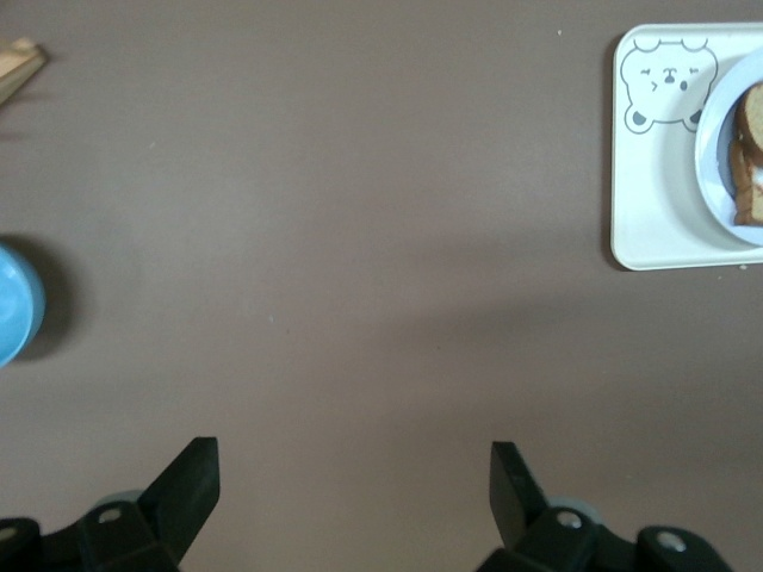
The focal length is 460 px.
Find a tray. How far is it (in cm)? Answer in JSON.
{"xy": [669, 64], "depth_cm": 51.7}
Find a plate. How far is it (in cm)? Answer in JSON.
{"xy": [717, 122], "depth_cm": 50.4}
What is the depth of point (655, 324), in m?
0.553
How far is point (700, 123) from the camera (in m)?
0.495
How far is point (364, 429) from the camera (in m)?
0.535
